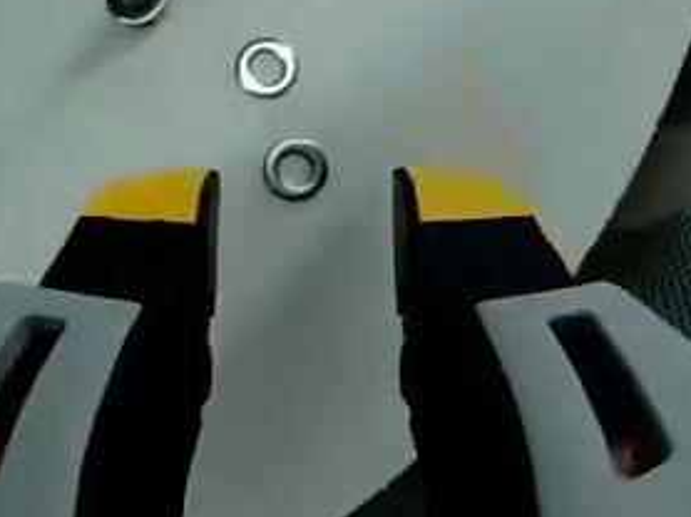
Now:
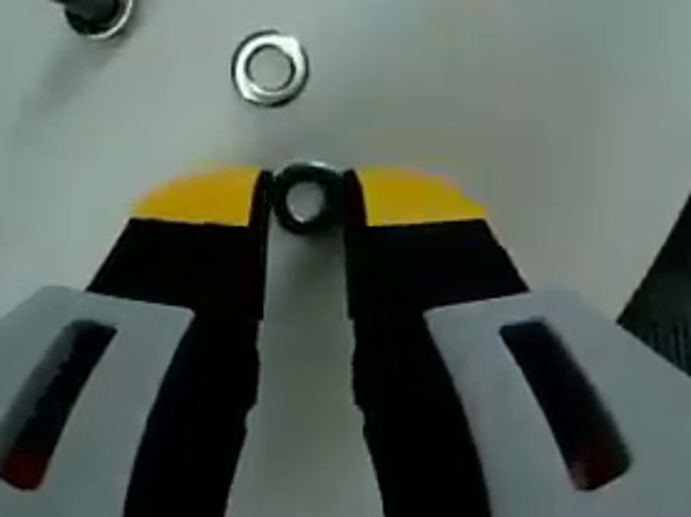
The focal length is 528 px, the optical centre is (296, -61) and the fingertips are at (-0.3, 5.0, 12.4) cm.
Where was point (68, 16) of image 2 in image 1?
out of view
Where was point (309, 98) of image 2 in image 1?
[296, 94]
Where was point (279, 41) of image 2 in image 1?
[276, 47]
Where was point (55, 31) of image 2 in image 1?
[94, 9]
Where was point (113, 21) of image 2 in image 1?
[146, 10]
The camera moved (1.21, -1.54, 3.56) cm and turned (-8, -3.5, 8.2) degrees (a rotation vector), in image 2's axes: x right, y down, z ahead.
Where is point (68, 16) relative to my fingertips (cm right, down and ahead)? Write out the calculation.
In image 1: out of view, so can't triangulate
Depth ≈ 13.0 cm
Right of the camera ≈ -6.1 cm
Down from the camera ≈ 2.0 cm
From the fingertips = (right, down, depth) - fingertips = (-6.1, 2.0, 13.0) - (-0.3, 5.0, 12.4) = (-5.8, -3.0, 0.6) cm
If I closed now, would that point be between the fingertips? no
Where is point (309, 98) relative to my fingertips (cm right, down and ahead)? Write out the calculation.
In image 1: (296, 94)
Lens distortion: small
Without the rotation = (296, 94) rotated by (8, 3.5, -8.2) degrees = (344, 13)
Shift in y = 13 - 98 = -85 px
Pixels from centre = 13 - (-61) = 74 px
Depth = (focal length * move down - pixels from centre * move ahead) / shift = (528 * (-1.54) - 74 * 3.56) / (-85) = (-813.12 - 263.44) / (-85) = -1076.56 / (-85) = 12.7 cm
Right of the camera = (x - centre x) * depth / focal length = (309 - 296) * 12.7 / 528 = 0.3 cm
Down from the camera = (y - centre y) * depth / focal length = (98 - (-61)) * 12.7 / 528 = 3.8 cm
From the fingertips = (right, down, depth) - fingertips = (0.3, 3.8, 12.7) - (-0.3, 5.0, 12.4) = (0.6, -1.2, 0.3) cm
If I closed now, would that point be between the fingertips? maybe
